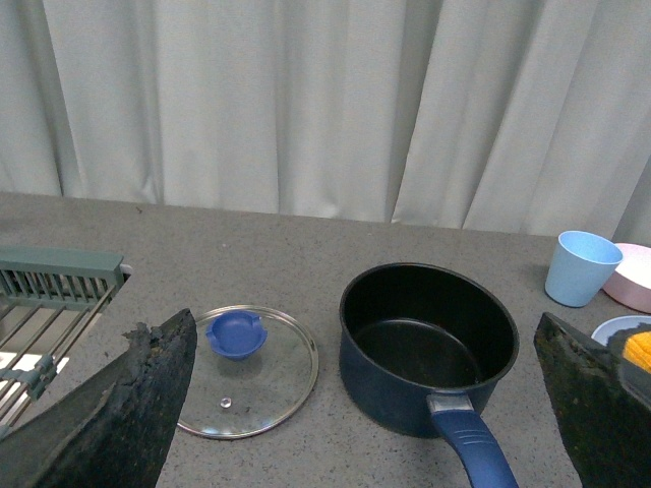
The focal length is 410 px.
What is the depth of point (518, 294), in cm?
57.3
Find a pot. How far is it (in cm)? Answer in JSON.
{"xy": [430, 341], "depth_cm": 47.3}
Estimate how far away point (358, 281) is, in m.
0.434
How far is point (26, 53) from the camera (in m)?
0.605
